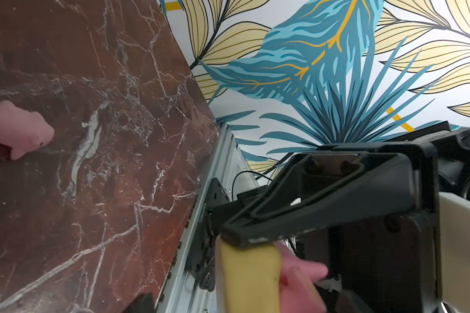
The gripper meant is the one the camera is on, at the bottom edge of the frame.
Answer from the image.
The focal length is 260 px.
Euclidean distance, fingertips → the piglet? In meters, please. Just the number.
0.217
